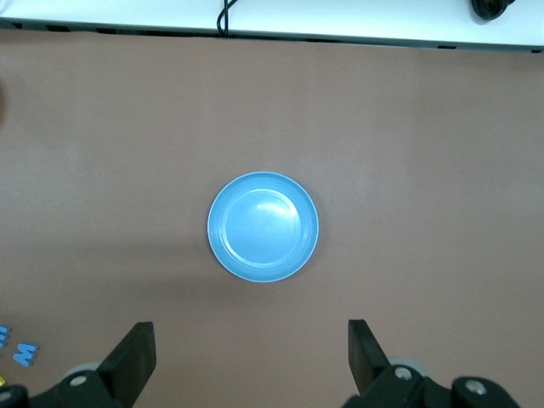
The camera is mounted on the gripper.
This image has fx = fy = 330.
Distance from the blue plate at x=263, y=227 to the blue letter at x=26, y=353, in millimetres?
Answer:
approx. 487 mm
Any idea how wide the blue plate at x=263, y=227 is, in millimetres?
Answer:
approx. 200 mm
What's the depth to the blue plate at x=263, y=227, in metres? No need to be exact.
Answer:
approx. 0.60 m
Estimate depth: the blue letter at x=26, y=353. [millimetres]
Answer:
approx. 593 mm
